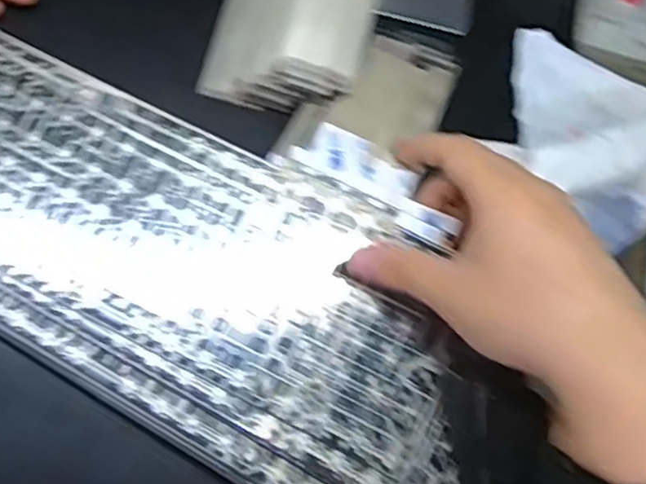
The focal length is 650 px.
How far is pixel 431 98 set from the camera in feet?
1.313

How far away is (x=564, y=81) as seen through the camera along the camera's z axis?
44.3 centimetres

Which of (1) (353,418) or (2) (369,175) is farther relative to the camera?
(2) (369,175)

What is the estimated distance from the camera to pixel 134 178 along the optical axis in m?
0.339

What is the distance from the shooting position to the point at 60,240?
1.050 feet

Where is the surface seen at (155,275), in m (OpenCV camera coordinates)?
(-0.087, 0.018, 0.328)

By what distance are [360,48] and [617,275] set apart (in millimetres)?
183

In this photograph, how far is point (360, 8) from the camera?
38.3 cm

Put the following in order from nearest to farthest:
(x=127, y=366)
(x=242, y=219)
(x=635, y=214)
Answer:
1. (x=127, y=366)
2. (x=242, y=219)
3. (x=635, y=214)

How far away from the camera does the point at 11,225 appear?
1.035 feet

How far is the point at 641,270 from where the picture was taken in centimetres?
42.9

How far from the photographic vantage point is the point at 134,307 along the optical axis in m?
0.321

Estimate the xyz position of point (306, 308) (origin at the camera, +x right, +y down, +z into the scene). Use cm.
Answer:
(-1.0, 3.5, 34.2)

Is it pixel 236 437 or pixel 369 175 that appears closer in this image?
pixel 236 437

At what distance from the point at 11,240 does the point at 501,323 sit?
0.236 meters

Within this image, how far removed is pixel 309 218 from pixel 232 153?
2.16 inches

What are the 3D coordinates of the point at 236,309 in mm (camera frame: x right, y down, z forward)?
(-46, 35, 334)

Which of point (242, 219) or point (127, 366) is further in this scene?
point (242, 219)

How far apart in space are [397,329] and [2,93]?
24.9cm

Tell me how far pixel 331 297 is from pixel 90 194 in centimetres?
13.9

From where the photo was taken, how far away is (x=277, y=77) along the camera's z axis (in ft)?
1.193

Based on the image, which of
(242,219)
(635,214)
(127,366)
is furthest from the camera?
(635,214)
